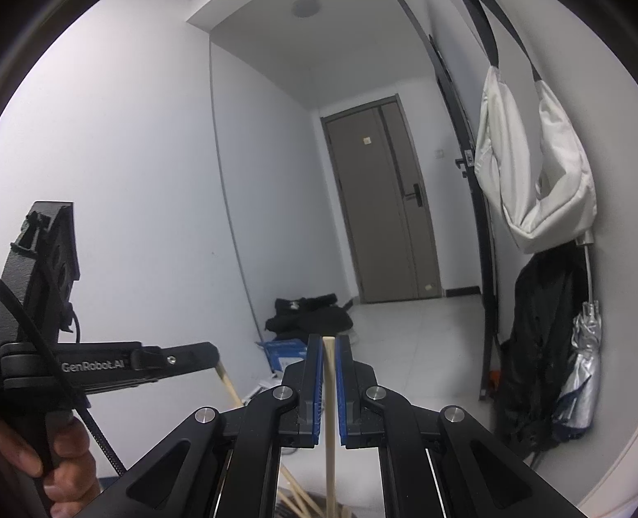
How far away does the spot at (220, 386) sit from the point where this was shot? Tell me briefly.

Somewhere near 104 cm.

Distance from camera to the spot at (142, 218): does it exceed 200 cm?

No.

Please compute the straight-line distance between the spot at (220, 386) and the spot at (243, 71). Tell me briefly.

About 209 cm, straight-line.

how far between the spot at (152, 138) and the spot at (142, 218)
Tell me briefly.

I'd say 40 cm.

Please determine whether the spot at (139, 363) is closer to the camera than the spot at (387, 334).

Yes.

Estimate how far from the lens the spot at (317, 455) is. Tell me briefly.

Estimated at 78 cm.

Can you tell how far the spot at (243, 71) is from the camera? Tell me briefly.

149 cm.

